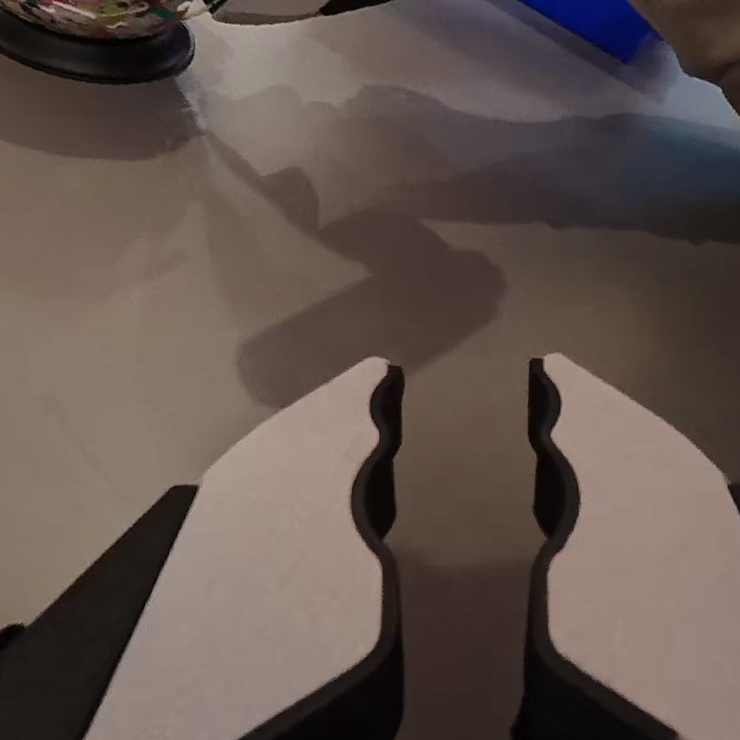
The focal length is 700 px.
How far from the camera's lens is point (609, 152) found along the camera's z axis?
40.6cm

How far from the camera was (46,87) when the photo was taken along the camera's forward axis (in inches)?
12.48

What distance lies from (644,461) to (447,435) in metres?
0.15

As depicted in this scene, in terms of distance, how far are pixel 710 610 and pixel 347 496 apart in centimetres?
4.6

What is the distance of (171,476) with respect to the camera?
0.705 ft

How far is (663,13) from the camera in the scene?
0.33 m

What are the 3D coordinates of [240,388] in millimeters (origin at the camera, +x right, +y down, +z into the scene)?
(-40, 7, 240)

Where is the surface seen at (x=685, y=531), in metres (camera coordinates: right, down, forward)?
(0.039, 0.020, 0.080)

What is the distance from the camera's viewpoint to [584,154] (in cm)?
39.6

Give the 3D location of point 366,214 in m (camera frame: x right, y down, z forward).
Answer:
(0.002, -0.067, 0.314)

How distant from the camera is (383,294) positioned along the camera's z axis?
0.933 feet

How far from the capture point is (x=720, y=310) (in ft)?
1.09

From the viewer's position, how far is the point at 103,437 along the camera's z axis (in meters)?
0.22

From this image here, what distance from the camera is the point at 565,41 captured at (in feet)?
1.60
